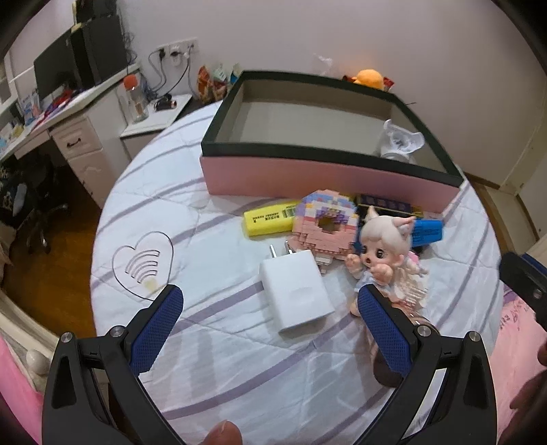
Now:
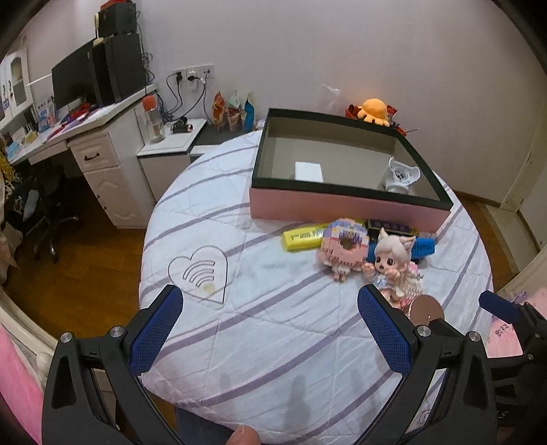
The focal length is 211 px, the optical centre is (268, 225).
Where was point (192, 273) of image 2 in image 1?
[135, 266]
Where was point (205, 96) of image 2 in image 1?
[189, 71]
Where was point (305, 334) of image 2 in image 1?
[267, 349]
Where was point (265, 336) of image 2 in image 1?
[215, 349]
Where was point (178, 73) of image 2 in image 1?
[161, 49]
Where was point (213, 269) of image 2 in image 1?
[157, 261]
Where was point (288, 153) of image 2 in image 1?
[263, 119]
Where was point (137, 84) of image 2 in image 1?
[118, 65]
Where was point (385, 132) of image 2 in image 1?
[379, 96]
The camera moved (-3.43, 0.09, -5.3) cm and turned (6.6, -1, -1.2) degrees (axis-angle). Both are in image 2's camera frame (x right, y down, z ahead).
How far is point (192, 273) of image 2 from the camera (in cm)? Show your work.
Match in image 1: (135, 266)
Lens distortion: too large to triangulate
Depth by eye ≈ 20.4 cm
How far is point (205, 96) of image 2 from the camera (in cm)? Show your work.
Match in image 1: (189, 71)
Lens distortion: too large to triangulate
Depth by eye ≈ 103.9 cm
